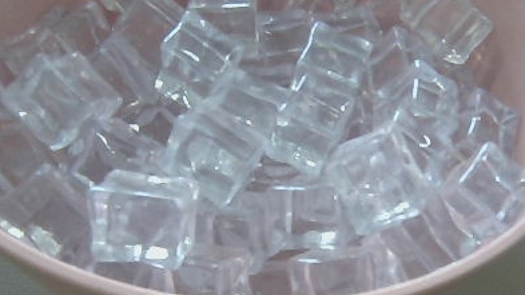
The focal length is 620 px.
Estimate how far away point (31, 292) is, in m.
0.227
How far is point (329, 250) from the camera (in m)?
0.189
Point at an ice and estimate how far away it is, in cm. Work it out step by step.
Location: (143, 212)
Edge pixels: (91, 213), (194, 224)
Apparent size = √((194 - 91)² + (224 - 213)²) = 104 px
True size ≈ 2.7 cm
Distance from the camera = focal length × true size / apparent size = 620 × 2.7 / 104 = 16.1 cm
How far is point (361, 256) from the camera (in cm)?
18.3
